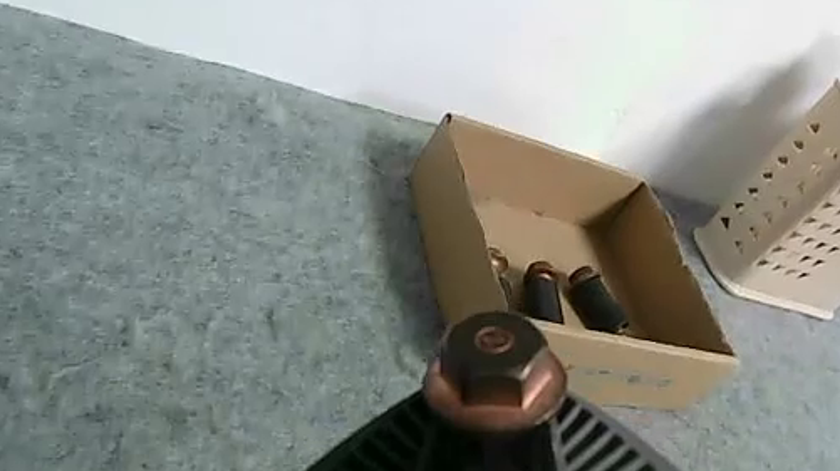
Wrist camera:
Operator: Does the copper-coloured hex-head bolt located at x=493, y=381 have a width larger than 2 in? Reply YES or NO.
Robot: NO
